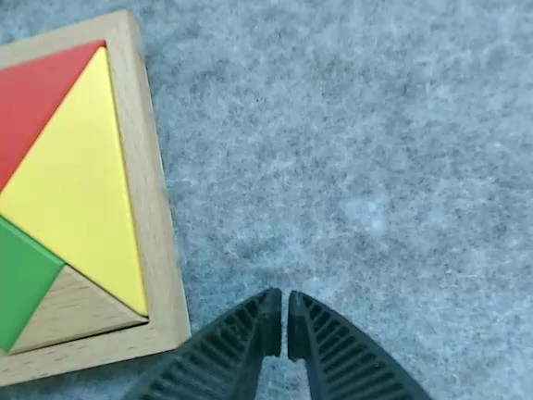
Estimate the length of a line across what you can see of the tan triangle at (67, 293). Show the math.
Actual size ≈ 2.3 cm
Endpoints: (62, 268), (78, 337)
Size in pixels = √((78 - 62)² + (337 - 268)²) = 71 px
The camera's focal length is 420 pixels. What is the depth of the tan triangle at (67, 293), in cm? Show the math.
Depth = focal length × actual size / size in pixels = 420 × 2.3 / 71 = 13.6 cm
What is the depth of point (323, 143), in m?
0.145
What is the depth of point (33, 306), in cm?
13.7
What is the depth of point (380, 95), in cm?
14.5
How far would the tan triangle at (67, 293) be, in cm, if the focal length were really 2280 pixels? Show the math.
Depth = focal length × actual size / size in pixels = 2280 × 2.3 / 71 = 73.9 cm
